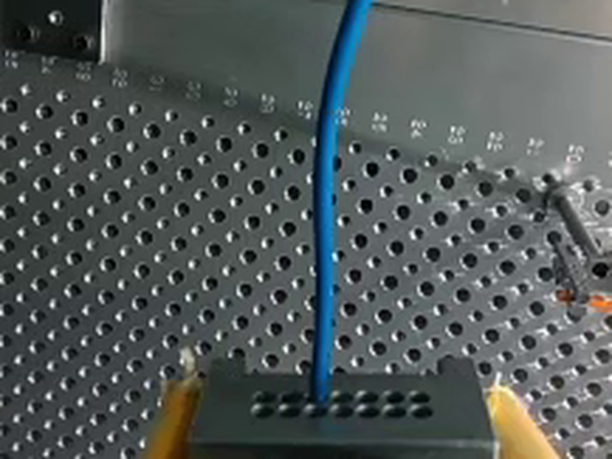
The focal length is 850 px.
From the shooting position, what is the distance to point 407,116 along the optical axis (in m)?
0.440

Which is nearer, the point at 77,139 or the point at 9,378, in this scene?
the point at 77,139

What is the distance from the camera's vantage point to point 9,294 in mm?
503

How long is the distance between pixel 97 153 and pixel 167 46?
71 millimetres

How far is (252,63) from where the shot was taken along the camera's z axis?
446 mm

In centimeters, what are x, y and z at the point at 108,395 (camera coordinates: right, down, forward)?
(-11.9, 10.0, 50.9)

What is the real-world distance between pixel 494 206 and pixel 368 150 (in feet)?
0.239

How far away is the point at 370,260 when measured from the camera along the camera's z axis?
463mm

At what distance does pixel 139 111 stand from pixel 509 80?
0.195 meters

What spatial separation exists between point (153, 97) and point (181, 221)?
0.068m

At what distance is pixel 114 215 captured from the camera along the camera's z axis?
480 mm

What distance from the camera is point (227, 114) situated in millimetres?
455

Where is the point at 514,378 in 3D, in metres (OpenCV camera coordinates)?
(0.116, 0.083, 0.466)

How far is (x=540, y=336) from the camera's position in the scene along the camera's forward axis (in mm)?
457

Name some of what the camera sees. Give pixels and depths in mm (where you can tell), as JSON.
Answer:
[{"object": "dark grey connector", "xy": [342, 423]}, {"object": "blue cable", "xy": [325, 184]}, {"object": "orange clip", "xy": [607, 283], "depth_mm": 297}]

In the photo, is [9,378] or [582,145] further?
[9,378]

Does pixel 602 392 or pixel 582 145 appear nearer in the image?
pixel 582 145

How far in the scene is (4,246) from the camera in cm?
49.7
